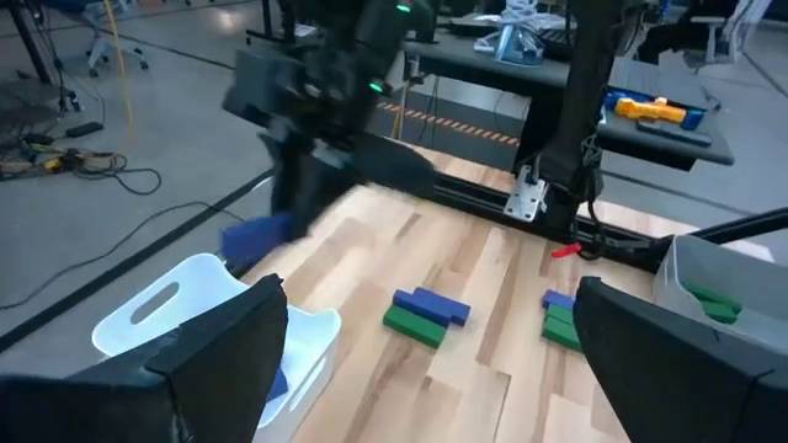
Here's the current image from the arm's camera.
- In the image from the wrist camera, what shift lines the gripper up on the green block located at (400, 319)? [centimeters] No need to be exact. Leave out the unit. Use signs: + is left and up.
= (+1, -21)
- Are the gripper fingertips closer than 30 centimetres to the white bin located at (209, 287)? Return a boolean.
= False
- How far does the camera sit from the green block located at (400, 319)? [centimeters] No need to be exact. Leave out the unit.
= 48
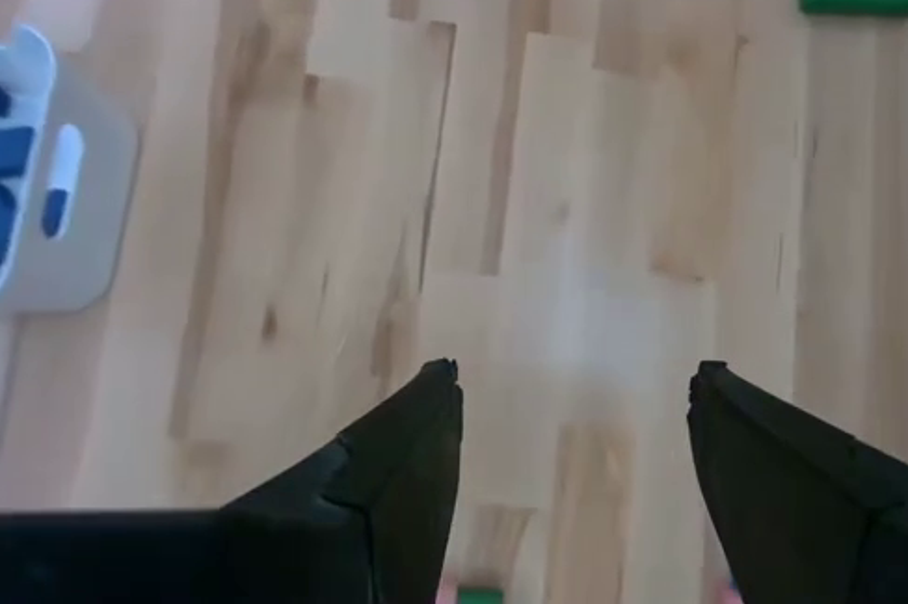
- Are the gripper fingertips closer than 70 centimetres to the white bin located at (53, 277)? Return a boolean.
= True
